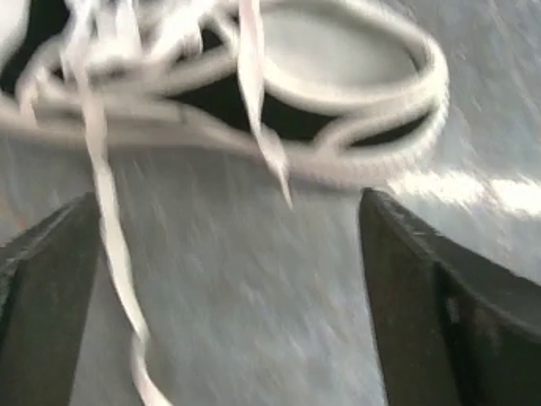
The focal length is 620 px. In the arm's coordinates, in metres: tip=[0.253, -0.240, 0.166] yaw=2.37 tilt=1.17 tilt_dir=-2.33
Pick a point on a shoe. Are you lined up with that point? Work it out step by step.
Shoe: at (63, 46)
Where the gripper would land if lowered straight down: (243, 264)
Error right in the picture ≈ -0.077 m
Error up in the picture ≈ 0.089 m
Picture right, in the arm's axes = (cos(yaw), sin(yaw)) = (cos(2.37), sin(2.37)) = (-0.717, 0.697)
Picture up, in the arm's axes = (-sin(yaw), cos(yaw)) = (-0.697, -0.717)
Move = error right * picture right + error up * picture up = -0.077 * (-0.717, 0.697) + 0.089 * (-0.697, -0.717) = (-0.007, -0.117) m
New position = tip + move = (0.253, -0.240) + (-0.007, -0.117) = (0.246, -0.357) m
Distance to move = sqrt((-0.007)^2 + (-0.117)^2) = 0.117 m
Lined up (within 0.02 m)? 0.117 >= 0.02, so no
